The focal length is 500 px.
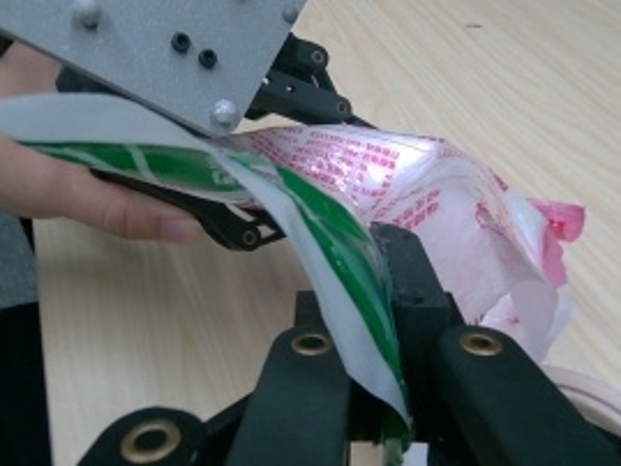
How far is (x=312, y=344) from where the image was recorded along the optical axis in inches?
3.04

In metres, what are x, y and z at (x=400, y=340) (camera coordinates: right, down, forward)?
(0.014, 0.017, 0.079)

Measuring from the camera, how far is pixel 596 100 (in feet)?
1.225

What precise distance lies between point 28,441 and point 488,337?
318mm

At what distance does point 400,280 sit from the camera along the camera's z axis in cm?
8.6

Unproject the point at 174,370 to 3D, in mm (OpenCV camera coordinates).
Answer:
(-66, 67, 246)

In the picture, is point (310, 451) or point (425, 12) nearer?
point (310, 451)

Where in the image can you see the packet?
(414, 204)

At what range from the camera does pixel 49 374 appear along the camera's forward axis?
0.246 meters

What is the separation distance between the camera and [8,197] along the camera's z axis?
0.207 meters

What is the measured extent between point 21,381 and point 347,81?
30.9 centimetres

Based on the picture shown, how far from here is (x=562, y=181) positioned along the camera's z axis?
0.321 metres

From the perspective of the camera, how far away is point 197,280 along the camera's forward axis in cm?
27.9

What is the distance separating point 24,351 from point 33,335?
1.5 cm

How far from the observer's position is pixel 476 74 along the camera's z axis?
15.57 inches

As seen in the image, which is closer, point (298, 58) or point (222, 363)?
point (298, 58)

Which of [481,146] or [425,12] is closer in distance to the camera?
[481,146]

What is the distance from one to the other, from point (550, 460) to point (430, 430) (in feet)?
0.094
